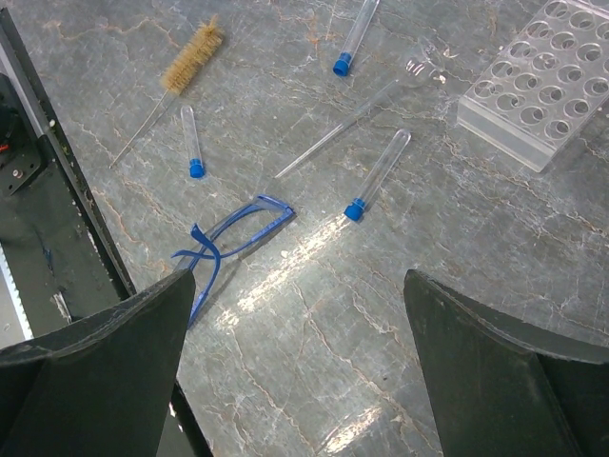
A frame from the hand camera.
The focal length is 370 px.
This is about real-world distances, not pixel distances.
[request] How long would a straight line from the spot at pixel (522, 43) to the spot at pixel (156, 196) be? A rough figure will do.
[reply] 0.35 m.
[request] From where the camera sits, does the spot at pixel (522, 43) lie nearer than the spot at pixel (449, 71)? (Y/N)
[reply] Y.
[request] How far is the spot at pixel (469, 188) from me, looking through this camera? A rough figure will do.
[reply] 0.29 m.
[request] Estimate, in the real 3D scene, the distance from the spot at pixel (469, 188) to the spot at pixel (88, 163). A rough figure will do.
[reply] 0.42 m.
